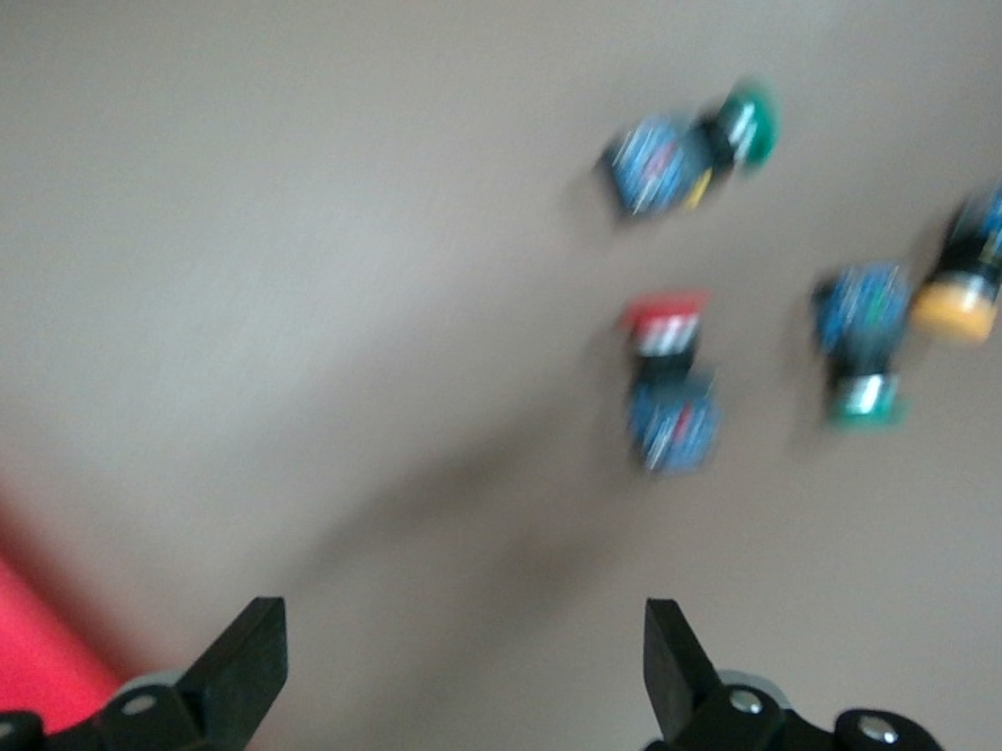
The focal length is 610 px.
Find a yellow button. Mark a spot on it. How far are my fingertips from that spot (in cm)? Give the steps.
Where the fingertips would meet: pixel (467, 611), depth ~ 16.4 cm
Yellow button: pixel (951, 312), depth ~ 32.3 cm
Ahead = object depth - fingertip depth = 32.3 - 16.4 = 15.9 cm
Right of the fingertips ~ 24.9 cm
Down from the fingertips ~ -10.0 cm
Straight-line distance = sqrt(ahead**2 + right**2 + down**2) = sqrt(15.9**2 + 24.9**2 + (-10.0)**2) = 31.2 cm
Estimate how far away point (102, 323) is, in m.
0.26
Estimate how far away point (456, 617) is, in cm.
30.0
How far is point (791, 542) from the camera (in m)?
0.34
